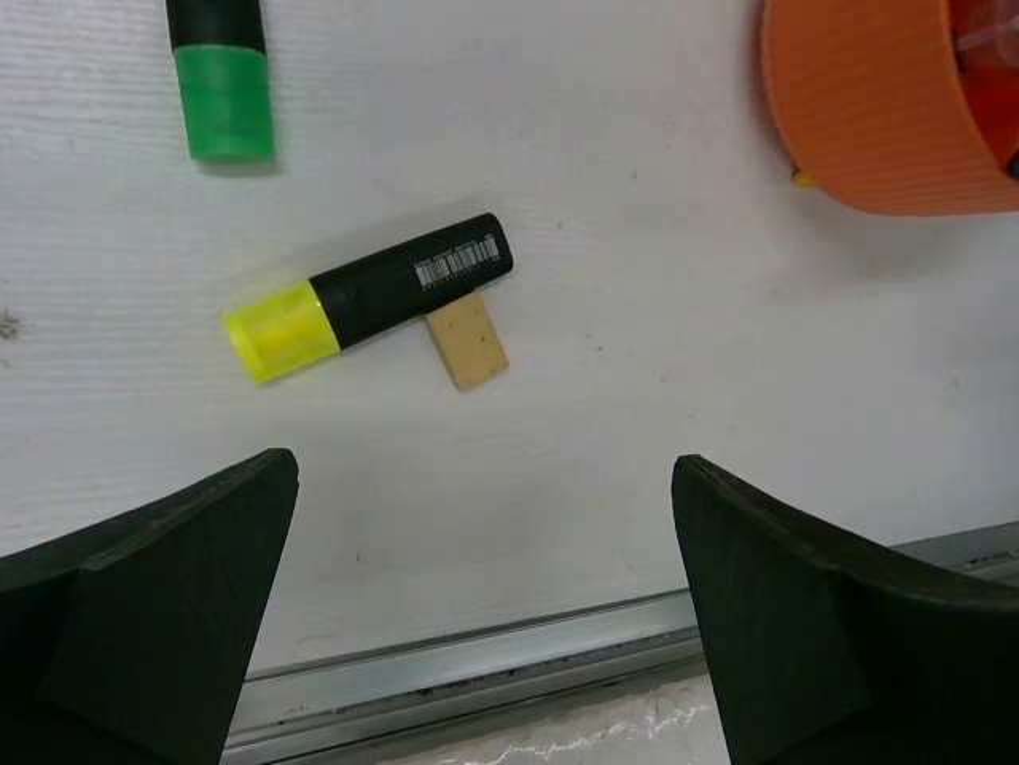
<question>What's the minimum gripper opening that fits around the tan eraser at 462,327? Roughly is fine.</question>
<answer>2 centimetres.</answer>
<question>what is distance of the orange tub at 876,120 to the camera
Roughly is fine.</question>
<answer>21 centimetres.</answer>
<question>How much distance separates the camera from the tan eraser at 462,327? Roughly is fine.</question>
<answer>23 centimetres.</answer>
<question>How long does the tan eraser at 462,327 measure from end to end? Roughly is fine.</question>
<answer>3 centimetres.</answer>
